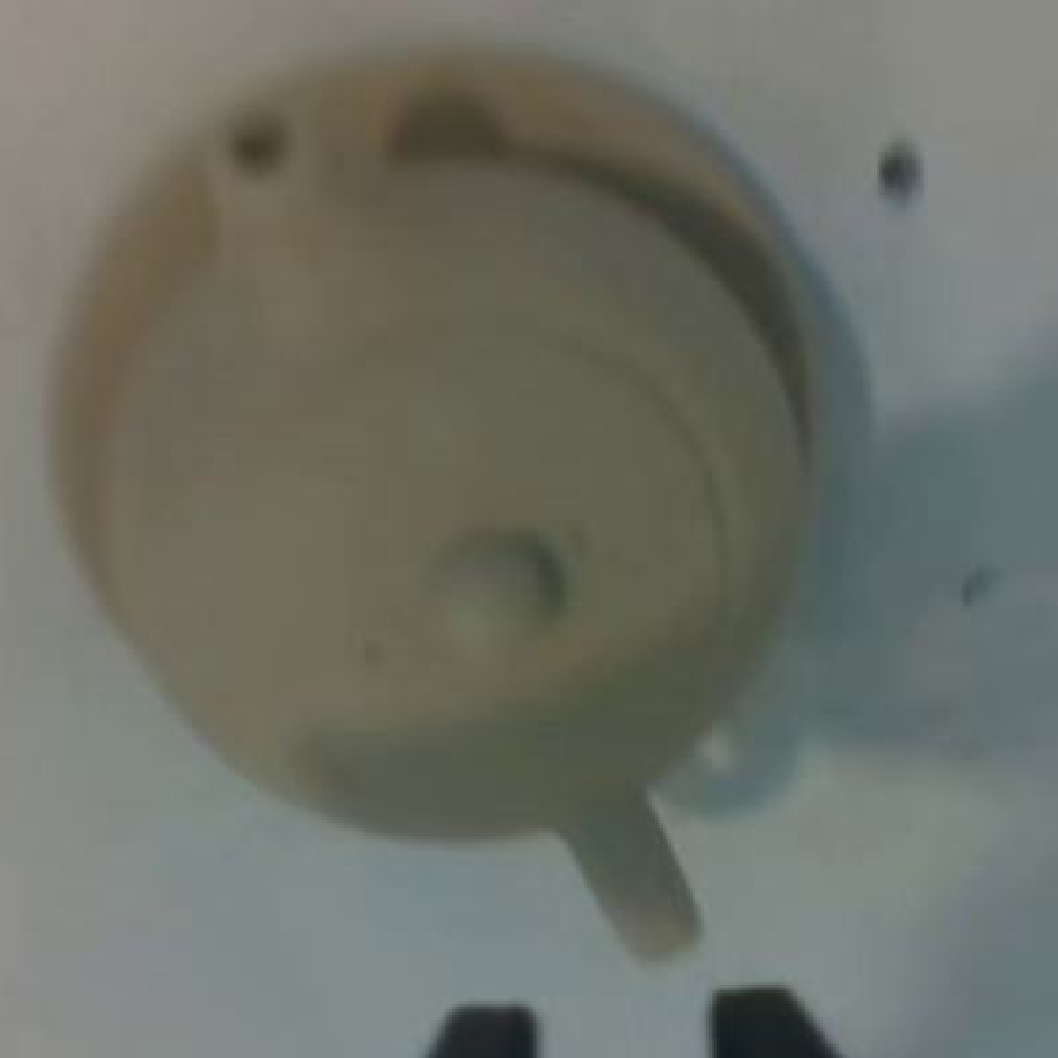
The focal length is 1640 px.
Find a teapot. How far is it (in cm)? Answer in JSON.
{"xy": [445, 515], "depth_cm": 18.3}
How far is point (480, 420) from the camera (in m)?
0.185
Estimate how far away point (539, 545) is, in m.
0.188
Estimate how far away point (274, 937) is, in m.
0.278
